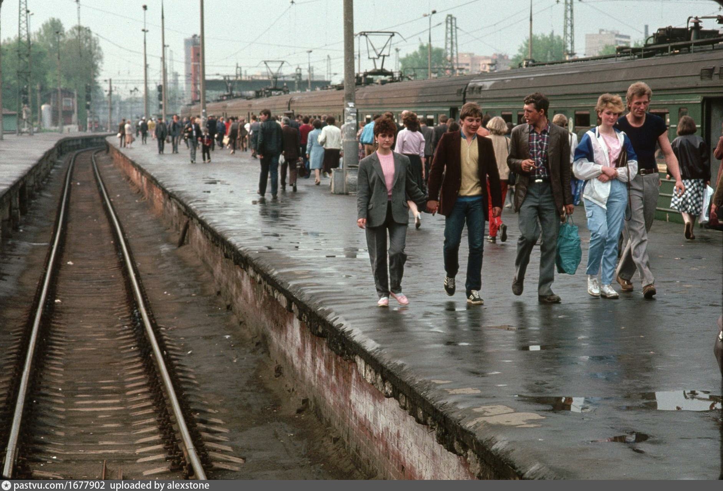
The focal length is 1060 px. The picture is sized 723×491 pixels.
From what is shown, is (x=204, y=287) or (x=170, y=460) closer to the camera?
(x=170, y=460)

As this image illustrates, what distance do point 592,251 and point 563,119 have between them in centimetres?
473

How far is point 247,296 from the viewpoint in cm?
1289

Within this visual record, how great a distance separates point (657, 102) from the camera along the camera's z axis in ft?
53.6

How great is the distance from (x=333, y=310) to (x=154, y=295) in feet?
25.9

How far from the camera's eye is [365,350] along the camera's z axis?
734cm

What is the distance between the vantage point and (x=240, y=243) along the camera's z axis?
13820mm

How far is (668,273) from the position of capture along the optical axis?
10844 millimetres

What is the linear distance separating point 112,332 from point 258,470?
601 centimetres

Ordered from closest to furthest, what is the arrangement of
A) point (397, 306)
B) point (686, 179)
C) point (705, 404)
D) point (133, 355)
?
1. point (705, 404)
2. point (397, 306)
3. point (133, 355)
4. point (686, 179)

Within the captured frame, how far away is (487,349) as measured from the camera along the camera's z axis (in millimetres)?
7289

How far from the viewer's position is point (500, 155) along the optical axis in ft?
46.5

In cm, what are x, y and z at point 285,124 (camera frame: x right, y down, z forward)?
(-172, -272, 2389)

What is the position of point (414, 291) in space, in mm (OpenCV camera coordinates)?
(498, 431, 9914)

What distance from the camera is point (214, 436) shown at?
8633mm

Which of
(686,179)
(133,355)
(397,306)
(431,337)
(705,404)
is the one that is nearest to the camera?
(705,404)

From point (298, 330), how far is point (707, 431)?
16.9ft

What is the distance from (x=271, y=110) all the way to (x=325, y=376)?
1580 inches

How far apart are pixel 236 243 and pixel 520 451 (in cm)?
927

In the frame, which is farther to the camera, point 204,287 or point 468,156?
point 204,287

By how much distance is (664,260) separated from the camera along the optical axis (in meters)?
11.9

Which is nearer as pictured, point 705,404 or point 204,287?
point 705,404

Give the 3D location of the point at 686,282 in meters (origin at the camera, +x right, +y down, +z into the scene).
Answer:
(3.13, 0.35, 10.23)
